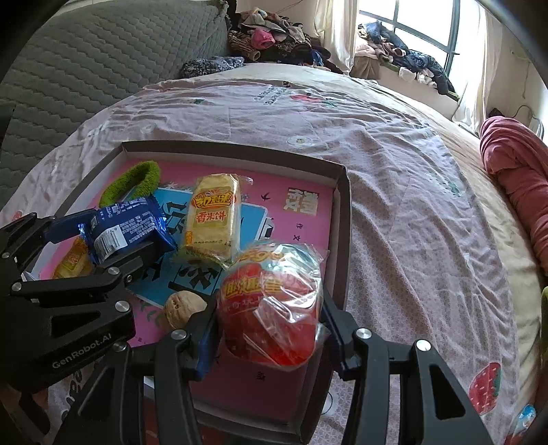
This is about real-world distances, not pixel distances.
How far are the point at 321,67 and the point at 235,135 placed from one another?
153.3 centimetres

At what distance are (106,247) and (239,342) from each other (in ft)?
0.37

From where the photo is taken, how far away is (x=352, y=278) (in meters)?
0.16

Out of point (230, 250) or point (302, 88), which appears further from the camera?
point (302, 88)

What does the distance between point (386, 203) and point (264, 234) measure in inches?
5.41

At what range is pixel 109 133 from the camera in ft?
1.02

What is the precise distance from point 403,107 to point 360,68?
5.224 ft

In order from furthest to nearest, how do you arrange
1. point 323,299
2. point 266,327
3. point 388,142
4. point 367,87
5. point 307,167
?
point 367,87 → point 388,142 → point 307,167 → point 323,299 → point 266,327

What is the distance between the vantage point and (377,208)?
19.9 centimetres

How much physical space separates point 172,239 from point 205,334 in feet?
0.32

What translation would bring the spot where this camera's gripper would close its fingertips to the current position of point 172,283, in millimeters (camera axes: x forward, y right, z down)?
(16, -77, -3)

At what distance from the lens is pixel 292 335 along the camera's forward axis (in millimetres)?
73

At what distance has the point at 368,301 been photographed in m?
0.14

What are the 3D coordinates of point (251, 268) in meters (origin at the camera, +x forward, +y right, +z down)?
(0.088, -0.009, 0.012)

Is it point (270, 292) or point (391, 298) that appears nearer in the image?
point (270, 292)

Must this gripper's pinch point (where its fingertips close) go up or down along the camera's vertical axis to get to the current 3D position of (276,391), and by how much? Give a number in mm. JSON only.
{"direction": "down", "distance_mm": 56}

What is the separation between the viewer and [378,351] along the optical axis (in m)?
0.06

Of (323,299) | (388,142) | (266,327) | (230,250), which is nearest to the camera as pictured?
(266,327)

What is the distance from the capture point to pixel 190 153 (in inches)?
8.84

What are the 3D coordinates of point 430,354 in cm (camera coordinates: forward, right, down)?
(5.3, 6.0, 4.4)

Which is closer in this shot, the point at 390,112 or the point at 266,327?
the point at 266,327

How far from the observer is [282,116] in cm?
31.1

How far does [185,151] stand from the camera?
0.735 ft

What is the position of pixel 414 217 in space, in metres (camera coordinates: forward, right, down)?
(0.196, 0.160, -0.025)

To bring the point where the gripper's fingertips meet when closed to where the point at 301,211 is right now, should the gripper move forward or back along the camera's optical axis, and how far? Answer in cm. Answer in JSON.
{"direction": "forward", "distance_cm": 6.2}

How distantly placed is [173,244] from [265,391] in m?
0.12

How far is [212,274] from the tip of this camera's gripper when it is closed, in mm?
53
